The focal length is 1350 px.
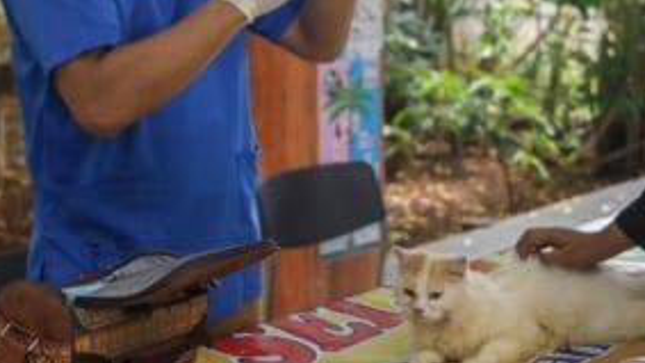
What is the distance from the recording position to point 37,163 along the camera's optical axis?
2102 millimetres

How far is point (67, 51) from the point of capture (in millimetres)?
1936

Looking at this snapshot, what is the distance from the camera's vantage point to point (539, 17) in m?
8.10

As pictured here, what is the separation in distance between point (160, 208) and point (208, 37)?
11.9 inches

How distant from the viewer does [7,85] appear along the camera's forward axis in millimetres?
8006

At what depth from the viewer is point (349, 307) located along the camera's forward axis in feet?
7.74

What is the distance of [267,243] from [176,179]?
15.9 inches

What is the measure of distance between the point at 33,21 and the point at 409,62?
5278 millimetres

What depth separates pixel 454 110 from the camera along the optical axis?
7071mm

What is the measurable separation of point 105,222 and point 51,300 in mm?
589

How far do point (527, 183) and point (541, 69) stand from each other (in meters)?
0.85

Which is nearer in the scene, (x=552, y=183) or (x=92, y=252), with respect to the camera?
(x=92, y=252)

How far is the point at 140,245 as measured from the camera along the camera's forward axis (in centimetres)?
209

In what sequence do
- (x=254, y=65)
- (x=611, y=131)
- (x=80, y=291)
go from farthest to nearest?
(x=611, y=131)
(x=254, y=65)
(x=80, y=291)

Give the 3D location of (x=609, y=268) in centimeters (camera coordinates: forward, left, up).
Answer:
(216, -46, -14)

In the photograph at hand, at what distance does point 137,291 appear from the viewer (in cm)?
153

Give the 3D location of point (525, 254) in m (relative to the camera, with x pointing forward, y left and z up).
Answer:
(2.21, -0.33, -0.12)

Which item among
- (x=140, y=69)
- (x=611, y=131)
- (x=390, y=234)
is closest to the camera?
(x=140, y=69)

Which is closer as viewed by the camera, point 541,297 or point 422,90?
point 541,297

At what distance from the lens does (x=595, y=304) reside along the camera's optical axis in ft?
6.78

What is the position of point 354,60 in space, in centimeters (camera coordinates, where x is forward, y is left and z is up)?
(447, -11, 40)

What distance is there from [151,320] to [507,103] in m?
5.98

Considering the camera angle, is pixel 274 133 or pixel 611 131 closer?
pixel 274 133
